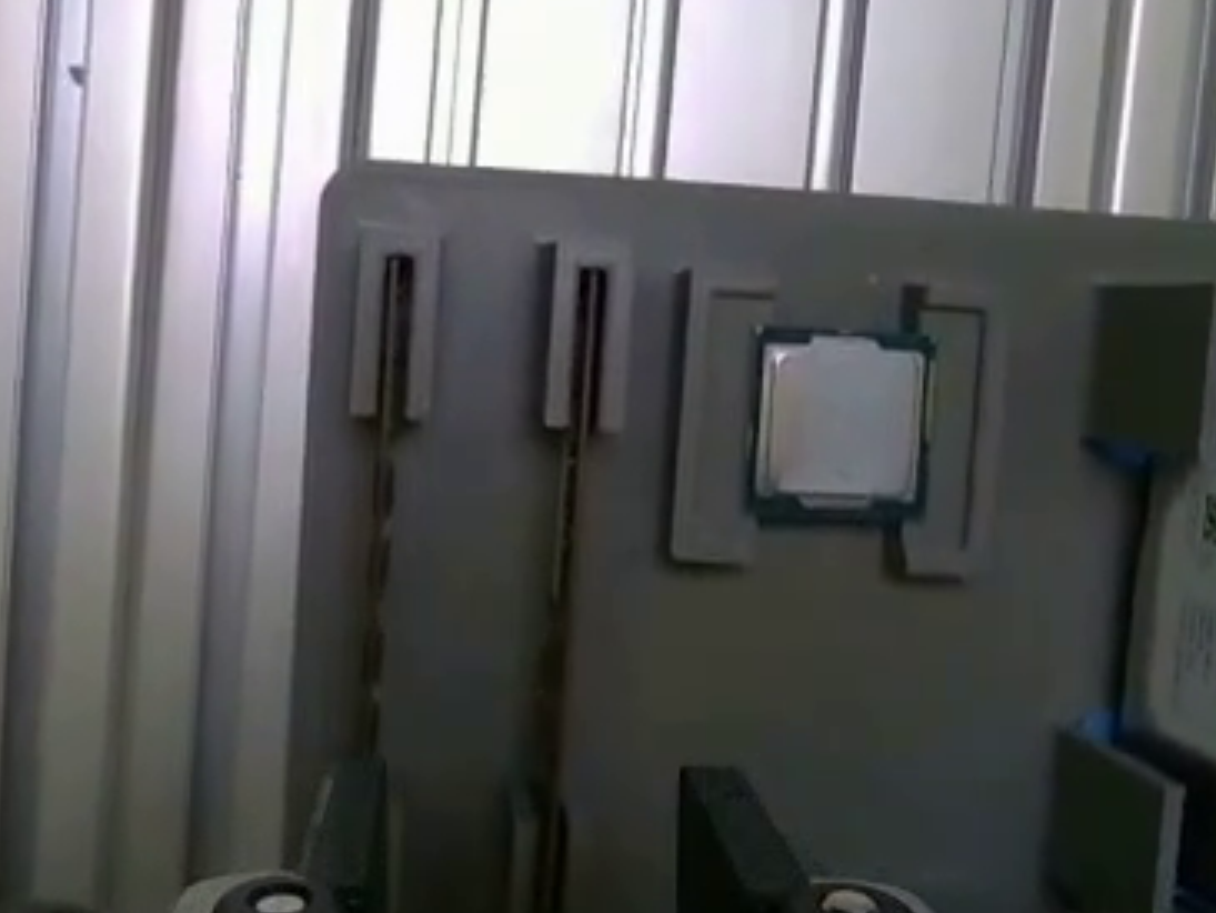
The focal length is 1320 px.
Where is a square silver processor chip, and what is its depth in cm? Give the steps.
Location: (844, 398)
Edges: (836, 514), (845, 335)
Span in pixels = √((845 - 836)² + (514 - 335)²) = 179 px
Actual span ≈ 3.5 cm
Depth = focal length × actual span / span in pixels = 1320 × 3.5 / 179 = 25.8 cm
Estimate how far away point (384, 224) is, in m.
0.260
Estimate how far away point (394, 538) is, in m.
0.264
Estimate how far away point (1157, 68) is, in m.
0.273
